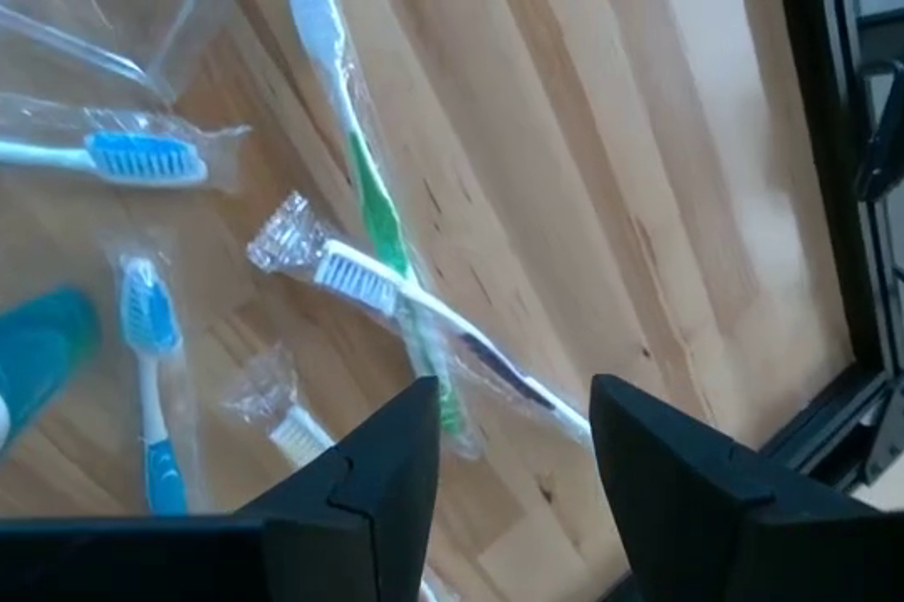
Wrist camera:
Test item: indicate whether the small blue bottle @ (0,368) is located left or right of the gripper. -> left
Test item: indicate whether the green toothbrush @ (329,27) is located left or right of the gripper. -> left
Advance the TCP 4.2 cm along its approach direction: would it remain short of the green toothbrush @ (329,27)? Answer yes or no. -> yes
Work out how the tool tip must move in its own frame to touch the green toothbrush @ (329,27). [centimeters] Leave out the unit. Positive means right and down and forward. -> (-5.8, -7.8, 10.4)
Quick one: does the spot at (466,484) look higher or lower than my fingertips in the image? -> lower
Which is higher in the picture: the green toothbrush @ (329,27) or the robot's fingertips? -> the green toothbrush @ (329,27)
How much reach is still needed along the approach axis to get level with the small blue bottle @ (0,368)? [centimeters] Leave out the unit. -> 0.7
